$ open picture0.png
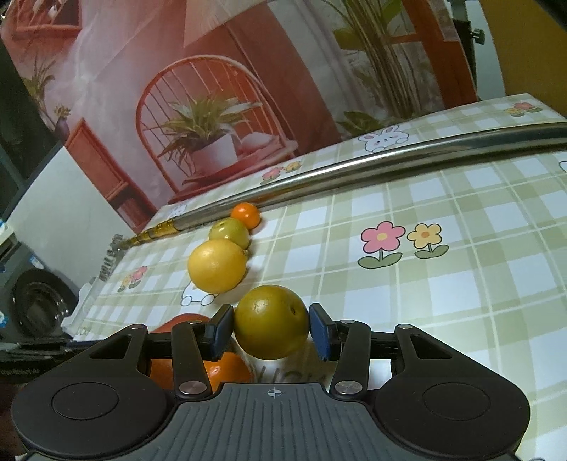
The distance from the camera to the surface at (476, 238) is 17 centimetres.
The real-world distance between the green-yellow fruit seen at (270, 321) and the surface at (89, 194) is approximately 149 centimetres.
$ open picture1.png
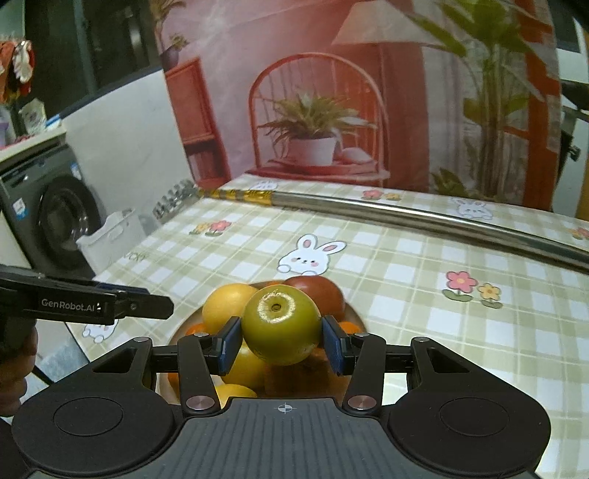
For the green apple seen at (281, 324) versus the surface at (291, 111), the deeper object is the surface at (291, 111).
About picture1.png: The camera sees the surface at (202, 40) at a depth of 66 centimetres.
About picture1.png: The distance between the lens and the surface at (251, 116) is 78 centimetres.
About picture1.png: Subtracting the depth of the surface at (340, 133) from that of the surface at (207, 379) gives -63 centimetres.
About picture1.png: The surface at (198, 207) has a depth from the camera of 62 centimetres.
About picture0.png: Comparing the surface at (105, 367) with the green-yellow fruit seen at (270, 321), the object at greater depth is the green-yellow fruit seen at (270, 321).
